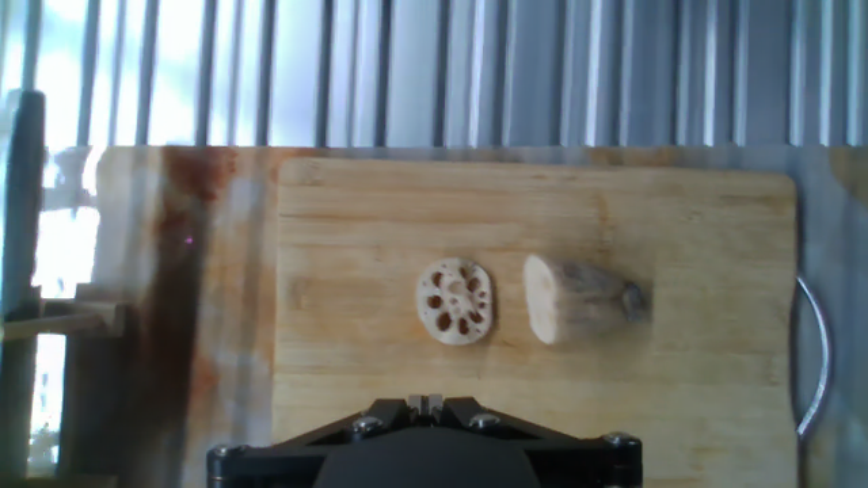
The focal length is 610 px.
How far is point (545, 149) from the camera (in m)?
0.417
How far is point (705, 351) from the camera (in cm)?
39.5
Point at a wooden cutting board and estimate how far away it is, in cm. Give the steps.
Location: (680, 380)
Edges: (279, 315), (787, 331)
Size in pixels = √((787 - 279)² + (331 - 315)²) = 508 px
Actual size ≈ 32.7 cm
Depth = focal length × actual size / size in pixels = 610 × 32.7 / 508 = 39.3 cm
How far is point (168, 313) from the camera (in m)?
0.409
